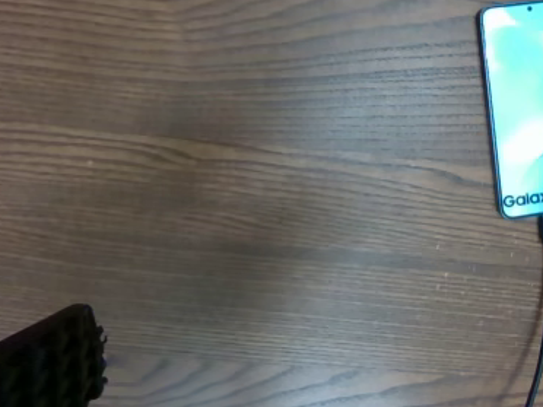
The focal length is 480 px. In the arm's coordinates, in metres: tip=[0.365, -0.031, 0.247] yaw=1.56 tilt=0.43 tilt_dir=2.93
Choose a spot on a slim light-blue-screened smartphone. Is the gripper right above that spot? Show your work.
Slim light-blue-screened smartphone: pixel (530, 31)
Spot straight below the gripper: (295, 198)
Error right in the picture ~ 0.169 m
Error up in the picture ~ 0.124 m
Picture right, in the arm's axes = (cos(yaw), sin(yaw)) = (cos(1.56), sin(1.56)) = (0.011, 1.000)
Picture up, in the arm's axes = (-sin(yaw), cos(yaw)) = (-1.000, 0.011)
Move = error right * picture right + error up * picture up = 0.169 * (0.011, 1.000) + 0.124 * (-1.000, 0.011) = (-0.122, 0.170) m
Goal = tip + move = (0.365, -0.031) + (-0.122, 0.170) = (0.243, 0.139) m
Distance to move = sqrt((-0.122)**2 + 0.170**2) = 0.209 m
Lined up (within 0.02 m)? 0.209 >= 0.02, so no
